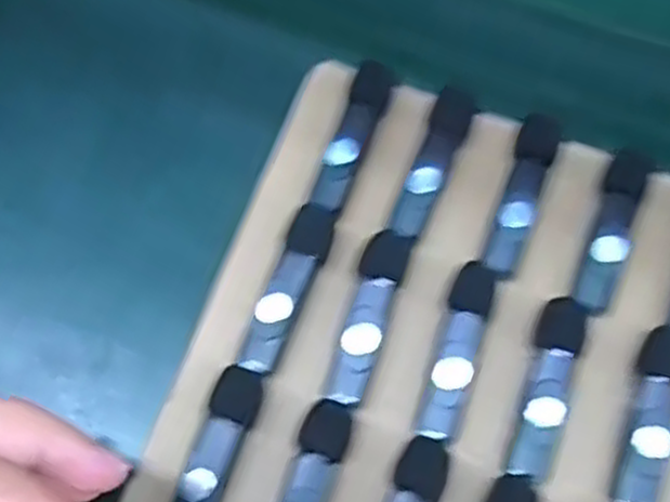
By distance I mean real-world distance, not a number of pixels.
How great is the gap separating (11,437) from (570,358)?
0.189 m

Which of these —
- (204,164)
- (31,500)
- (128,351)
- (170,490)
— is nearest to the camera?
(31,500)

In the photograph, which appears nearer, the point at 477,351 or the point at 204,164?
the point at 477,351

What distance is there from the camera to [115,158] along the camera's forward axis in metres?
0.338

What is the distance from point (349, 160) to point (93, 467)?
0.152m

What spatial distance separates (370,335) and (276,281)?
4.0 centimetres

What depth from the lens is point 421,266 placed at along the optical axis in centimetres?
31.6

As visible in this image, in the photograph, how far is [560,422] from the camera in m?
0.292

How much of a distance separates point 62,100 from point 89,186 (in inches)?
1.56

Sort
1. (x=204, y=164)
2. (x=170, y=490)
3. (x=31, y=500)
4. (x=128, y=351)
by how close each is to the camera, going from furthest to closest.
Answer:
1. (x=204, y=164)
2. (x=128, y=351)
3. (x=170, y=490)
4. (x=31, y=500)

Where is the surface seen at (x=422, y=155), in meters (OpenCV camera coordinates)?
(0.034, -0.037, 0.326)

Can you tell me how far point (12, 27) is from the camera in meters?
0.353

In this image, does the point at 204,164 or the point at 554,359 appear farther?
the point at 204,164

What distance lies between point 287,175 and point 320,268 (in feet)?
0.129

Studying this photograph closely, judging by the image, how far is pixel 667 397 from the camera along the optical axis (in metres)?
0.300

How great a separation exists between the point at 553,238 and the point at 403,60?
0.427ft

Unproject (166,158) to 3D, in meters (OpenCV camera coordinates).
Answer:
(-0.068, -0.037, 0.343)

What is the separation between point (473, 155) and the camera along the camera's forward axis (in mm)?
328

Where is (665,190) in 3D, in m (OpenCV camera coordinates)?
(0.125, -0.023, 0.325)

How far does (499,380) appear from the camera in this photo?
0.992ft

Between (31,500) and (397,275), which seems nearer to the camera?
(31,500)

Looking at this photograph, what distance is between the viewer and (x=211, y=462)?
288 mm

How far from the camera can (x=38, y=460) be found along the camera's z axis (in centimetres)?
21.4
